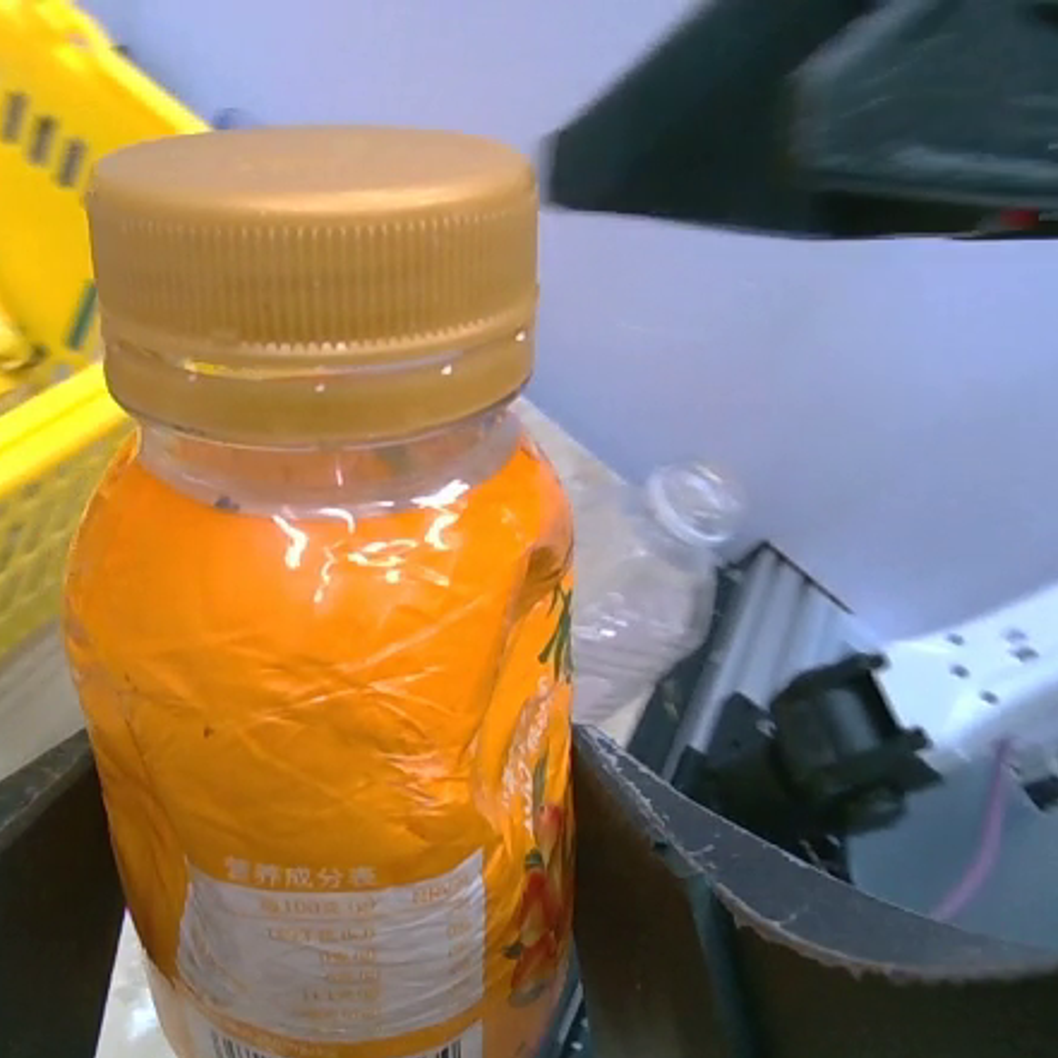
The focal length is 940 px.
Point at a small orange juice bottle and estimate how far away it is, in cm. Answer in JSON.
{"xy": [327, 720], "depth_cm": 8.1}
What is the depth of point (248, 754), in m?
0.08
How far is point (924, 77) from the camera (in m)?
0.12
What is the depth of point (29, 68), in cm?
36.2
